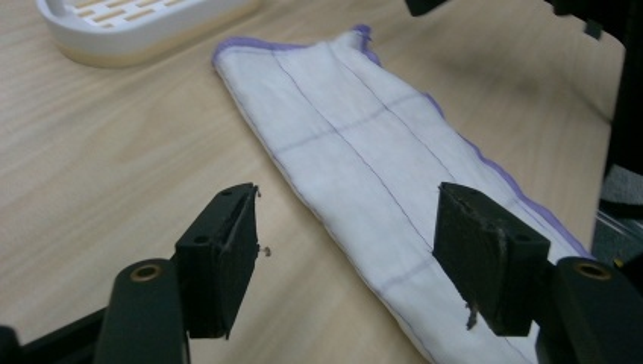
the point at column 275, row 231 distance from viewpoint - 17cm
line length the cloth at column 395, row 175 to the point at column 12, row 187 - 20cm
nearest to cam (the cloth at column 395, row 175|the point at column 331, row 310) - The point at column 331, row 310
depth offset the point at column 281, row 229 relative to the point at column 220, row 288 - 10cm
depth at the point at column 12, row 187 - 15cm
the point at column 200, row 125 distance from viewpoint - 20cm
